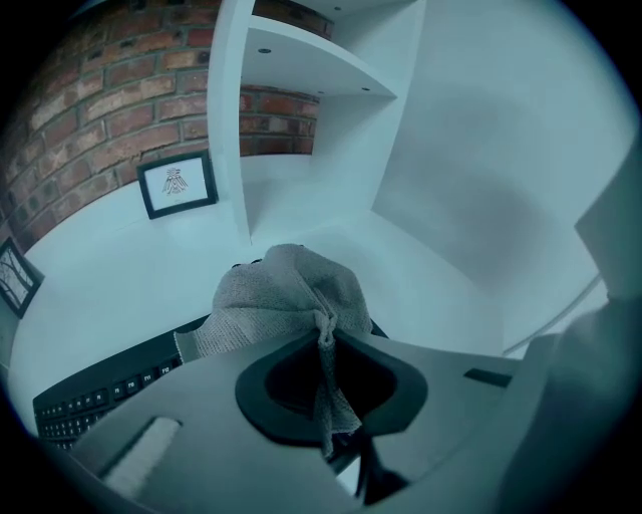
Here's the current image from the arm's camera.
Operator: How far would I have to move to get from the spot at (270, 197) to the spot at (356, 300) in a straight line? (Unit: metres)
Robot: 0.267 m
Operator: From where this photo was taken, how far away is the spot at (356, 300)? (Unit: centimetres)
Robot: 13.1 cm
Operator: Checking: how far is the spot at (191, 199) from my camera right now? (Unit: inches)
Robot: 9.6 in
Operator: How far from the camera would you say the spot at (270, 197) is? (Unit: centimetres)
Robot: 29.2 cm
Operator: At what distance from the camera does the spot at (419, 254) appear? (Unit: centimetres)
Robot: 25.9 cm
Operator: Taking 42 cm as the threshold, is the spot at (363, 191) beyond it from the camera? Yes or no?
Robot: no
